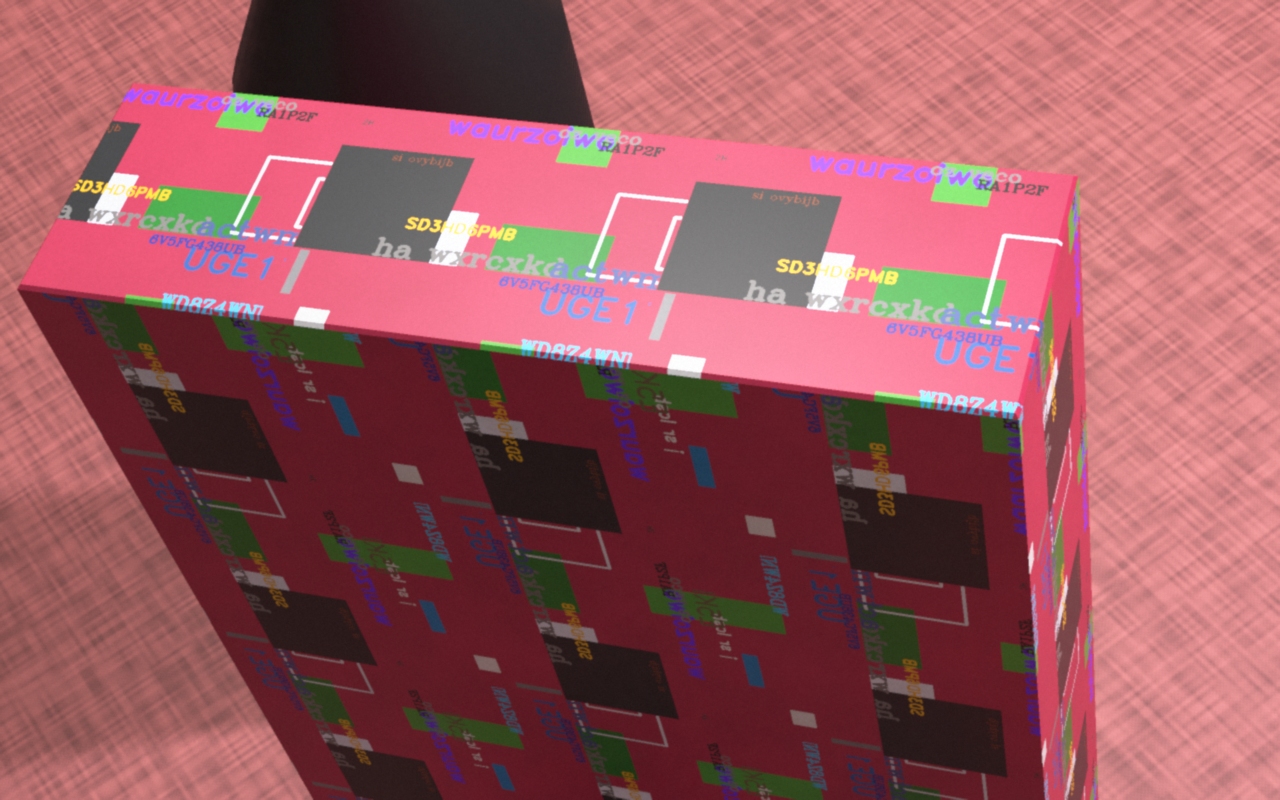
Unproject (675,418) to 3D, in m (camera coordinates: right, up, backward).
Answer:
(0.007, -0.003, -0.435)

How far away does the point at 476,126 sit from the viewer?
47.0 cm

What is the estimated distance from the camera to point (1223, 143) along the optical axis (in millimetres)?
846

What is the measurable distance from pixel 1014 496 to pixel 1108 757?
12.00 inches

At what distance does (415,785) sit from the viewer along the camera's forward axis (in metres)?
0.604

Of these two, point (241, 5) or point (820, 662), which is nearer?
point (820, 662)

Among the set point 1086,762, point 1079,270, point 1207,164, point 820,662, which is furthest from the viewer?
point 1207,164

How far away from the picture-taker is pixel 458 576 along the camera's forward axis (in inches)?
19.99

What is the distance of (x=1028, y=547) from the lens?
1.432 feet

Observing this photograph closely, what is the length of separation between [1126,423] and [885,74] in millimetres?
189

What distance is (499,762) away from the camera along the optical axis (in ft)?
1.897

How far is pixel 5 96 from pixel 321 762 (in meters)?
0.462

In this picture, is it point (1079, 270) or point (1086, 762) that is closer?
point (1079, 270)

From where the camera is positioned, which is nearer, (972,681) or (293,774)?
(972,681)

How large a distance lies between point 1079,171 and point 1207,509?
6.06 inches

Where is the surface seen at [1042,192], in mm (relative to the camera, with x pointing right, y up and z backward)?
(74, 38, -435)

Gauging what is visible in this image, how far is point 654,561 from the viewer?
479 mm

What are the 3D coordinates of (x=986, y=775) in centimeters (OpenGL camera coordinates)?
(7.5, -8.2, -51.1)

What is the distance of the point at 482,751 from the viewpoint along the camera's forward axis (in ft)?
1.889

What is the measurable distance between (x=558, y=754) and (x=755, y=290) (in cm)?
17.4

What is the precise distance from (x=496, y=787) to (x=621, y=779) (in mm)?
41

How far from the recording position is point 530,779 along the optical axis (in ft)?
1.906

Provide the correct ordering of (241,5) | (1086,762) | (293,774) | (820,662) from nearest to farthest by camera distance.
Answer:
(820,662)
(1086,762)
(293,774)
(241,5)
